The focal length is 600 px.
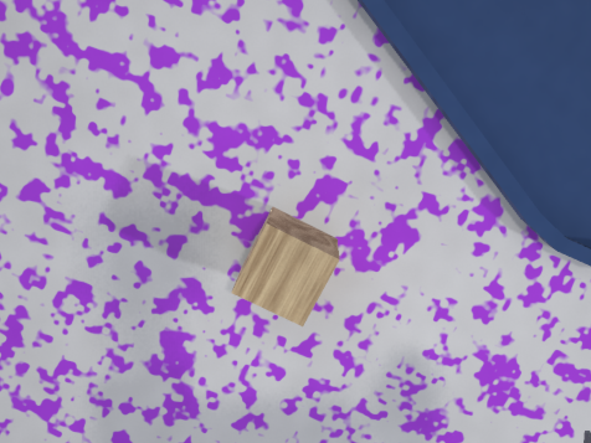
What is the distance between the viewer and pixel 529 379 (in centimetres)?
27.1

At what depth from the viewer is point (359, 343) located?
0.886ft

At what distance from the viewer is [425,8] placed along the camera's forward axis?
233 mm

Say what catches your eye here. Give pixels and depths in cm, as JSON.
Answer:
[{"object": "cube", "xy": [287, 267], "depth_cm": 23.0}]

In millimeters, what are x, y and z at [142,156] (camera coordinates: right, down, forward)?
(-63, -26, 254)

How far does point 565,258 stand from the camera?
0.844 ft

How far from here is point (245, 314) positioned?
0.882ft

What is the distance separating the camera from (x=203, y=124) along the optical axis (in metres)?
0.250

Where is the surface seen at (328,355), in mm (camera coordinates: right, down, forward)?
(15, 61, 272)

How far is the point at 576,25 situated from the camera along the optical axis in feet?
0.761

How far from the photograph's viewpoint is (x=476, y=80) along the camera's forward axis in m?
0.238
